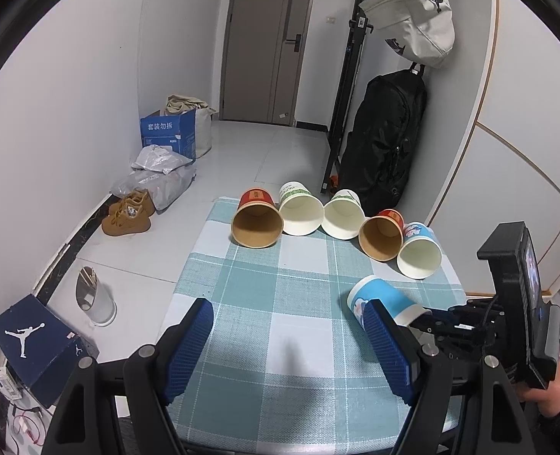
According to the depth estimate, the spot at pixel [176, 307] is 24.5 centimetres from the camera.
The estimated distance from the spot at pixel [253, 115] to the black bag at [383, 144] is 227.6 centimetres.
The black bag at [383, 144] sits 54.7 centimetres from the camera.
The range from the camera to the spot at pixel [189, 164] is 129.6 centimetres.
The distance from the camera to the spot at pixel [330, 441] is 14.4 centimetres.
